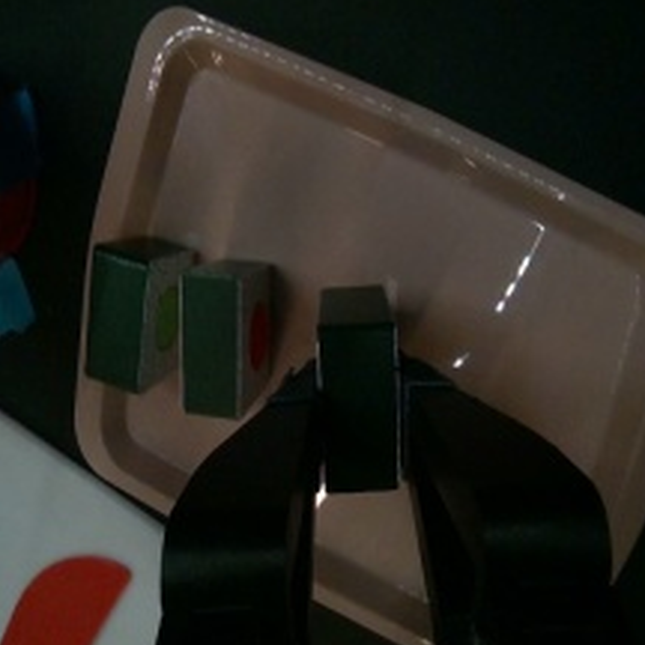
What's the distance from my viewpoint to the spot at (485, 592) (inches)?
2.8 in, roughly.

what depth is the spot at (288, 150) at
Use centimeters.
That's 18.0 cm.

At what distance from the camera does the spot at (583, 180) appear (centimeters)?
Maybe 16.2 cm.

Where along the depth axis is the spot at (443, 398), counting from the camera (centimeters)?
The camera is 10.6 cm from the spot at (443, 398).

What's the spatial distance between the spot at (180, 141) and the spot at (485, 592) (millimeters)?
Straight line: 165 mm.

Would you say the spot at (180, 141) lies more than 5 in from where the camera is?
Yep.

